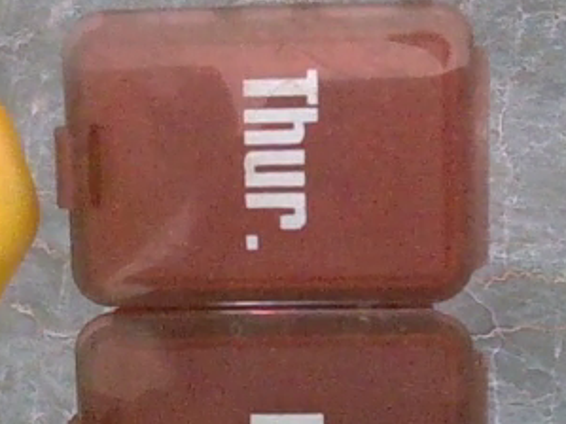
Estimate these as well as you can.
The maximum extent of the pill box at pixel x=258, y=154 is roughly 4 centimetres.
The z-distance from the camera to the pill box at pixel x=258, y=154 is 7 centimetres.
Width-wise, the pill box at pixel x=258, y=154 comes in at 3 centimetres.
